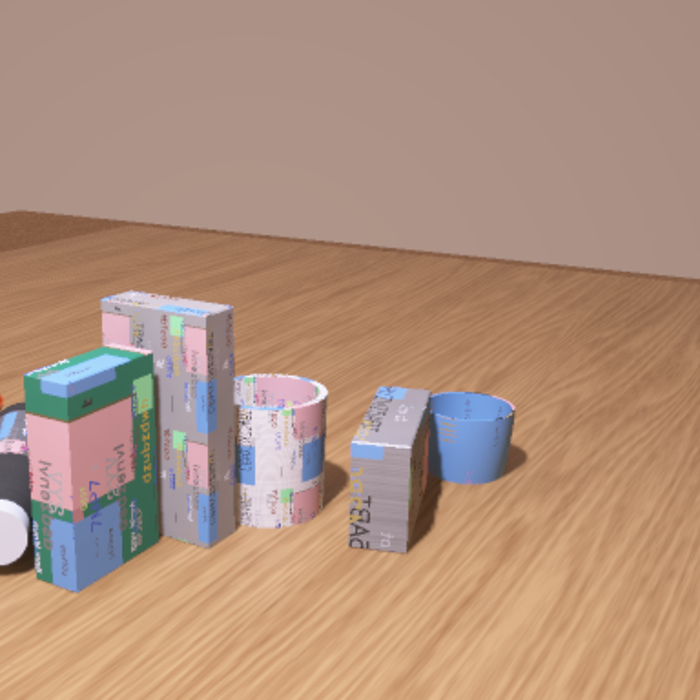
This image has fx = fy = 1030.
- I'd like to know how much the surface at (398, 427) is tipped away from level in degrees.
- 0°
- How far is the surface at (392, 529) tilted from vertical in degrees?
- 0°
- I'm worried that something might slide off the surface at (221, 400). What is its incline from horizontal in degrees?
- 90°
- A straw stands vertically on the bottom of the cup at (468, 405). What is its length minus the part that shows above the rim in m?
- 0.039 metres
